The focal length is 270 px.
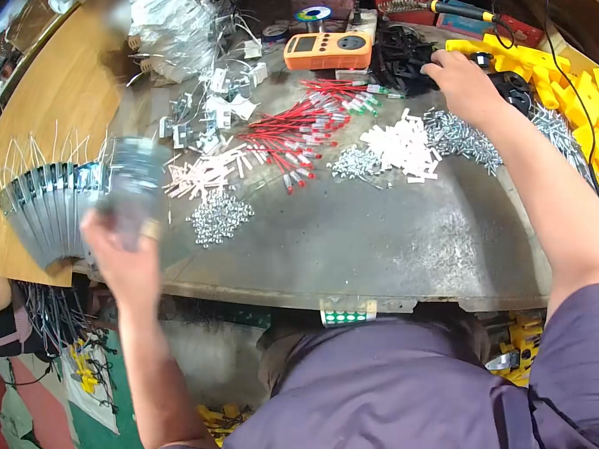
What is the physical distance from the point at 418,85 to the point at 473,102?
5.14 inches

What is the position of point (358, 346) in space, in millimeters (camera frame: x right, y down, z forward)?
(74, 159, 319)

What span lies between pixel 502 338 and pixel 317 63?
3.879 feet

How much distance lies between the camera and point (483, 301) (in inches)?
10.57

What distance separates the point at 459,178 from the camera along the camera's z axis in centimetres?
31.7

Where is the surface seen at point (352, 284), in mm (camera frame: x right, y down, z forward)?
(61, 69, 304)

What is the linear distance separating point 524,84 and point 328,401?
0.554 m

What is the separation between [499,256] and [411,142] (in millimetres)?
196

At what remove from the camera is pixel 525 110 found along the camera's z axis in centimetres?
29.1

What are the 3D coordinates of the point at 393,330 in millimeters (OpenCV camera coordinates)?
(131, 149, 345)

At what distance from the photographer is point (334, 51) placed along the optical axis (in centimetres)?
33.1

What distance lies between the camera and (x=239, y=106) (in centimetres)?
37.4

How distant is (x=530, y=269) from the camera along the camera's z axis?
0.266 m

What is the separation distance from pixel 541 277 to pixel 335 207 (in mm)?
309

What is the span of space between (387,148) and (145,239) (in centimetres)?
31.3

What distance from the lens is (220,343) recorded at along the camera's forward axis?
1.070 m

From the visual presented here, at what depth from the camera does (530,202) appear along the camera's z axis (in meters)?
0.217

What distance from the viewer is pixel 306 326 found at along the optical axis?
0.424m
